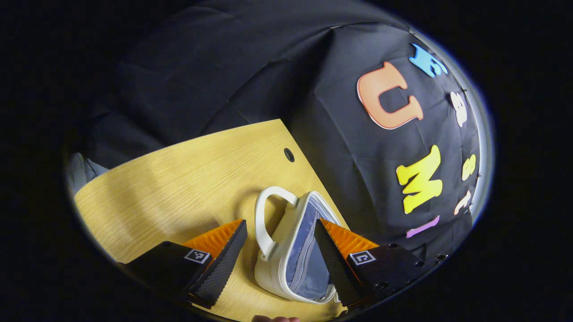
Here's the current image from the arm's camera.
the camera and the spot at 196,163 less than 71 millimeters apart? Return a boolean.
false
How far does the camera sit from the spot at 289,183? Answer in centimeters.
Estimated at 35.9 centimeters.
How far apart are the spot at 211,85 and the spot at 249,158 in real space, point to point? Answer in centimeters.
roughly 37.5 centimeters
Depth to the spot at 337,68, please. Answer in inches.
Roughly 14.8 inches.
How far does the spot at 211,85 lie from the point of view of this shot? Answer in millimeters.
384 millimeters, roughly.
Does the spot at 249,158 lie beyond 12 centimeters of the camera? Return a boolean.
true
